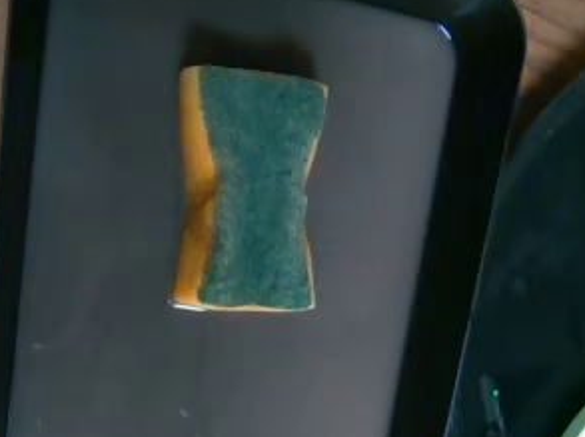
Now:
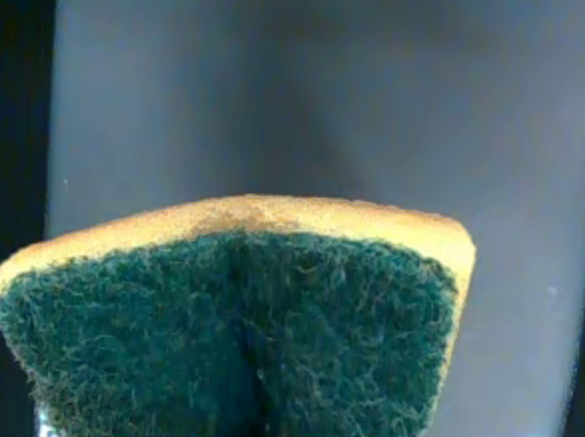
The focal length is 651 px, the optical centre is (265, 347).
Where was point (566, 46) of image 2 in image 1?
[411, 77]
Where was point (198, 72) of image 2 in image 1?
[158, 67]
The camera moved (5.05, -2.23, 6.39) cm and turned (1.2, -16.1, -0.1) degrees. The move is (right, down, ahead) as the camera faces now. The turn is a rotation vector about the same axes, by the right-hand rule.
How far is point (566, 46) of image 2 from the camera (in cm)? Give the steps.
In image 1: (411, 77)
Lens distortion: small
Corrected for the turn = (411, 77) rotated by (-1.2, 16.1, 0.1) degrees = (620, 64)
Disparity in x = 620 - 566 = 54 px
Pixels from centre = 620 - 265 = 355 px
Depth = (focal length × move right - pixels from centre × move ahead) / disparity = (651 × 5.05 - 355 × 6.39) / 54 = (3287.55 - 2268.45) / 54 = 1019.1 / 54 = 18.9 cm
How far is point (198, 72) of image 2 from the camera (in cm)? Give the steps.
In image 1: (158, 67)
Lens distortion: small
Corrected for the turn = (158, 67) rotated by (-1.2, 16.1, 0.1) degrees = (343, 85)
Disparity in x = 343 - 198 = 145 px
Pixels from centre = 343 - 265 = 78 px
Depth = (focal length × move right - pixels from centre × move ahead) / disparity = (651 × 5.05 - 78 × 6.39) / 145 = (3287.55 - 498.42) / 145 = 2789.13 / 145 = 19.2 cm
